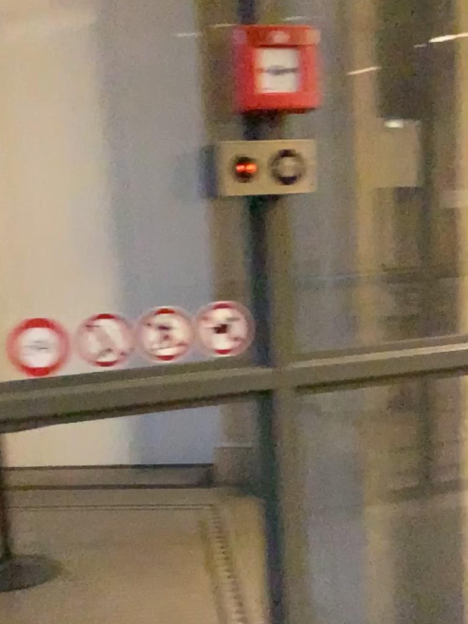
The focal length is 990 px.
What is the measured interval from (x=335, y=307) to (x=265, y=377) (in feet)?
2.42

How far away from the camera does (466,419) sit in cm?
246

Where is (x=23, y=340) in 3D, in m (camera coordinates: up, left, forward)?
(-0.05, 0.35, 1.64)

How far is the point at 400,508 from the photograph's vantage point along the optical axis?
2.48 m

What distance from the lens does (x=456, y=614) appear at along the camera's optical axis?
8.09 feet

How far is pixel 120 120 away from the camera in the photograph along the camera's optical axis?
1.70 metres

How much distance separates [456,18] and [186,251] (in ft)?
3.38

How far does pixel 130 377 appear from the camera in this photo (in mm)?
1694

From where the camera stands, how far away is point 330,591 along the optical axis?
2199 millimetres

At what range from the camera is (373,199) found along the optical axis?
2.49 metres

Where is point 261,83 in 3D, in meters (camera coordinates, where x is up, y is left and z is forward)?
(0.39, -0.05, 1.72)

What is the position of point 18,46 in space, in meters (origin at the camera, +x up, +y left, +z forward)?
(0.43, 0.35, 1.64)

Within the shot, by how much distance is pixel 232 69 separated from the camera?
170cm

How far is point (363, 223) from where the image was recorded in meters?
2.51
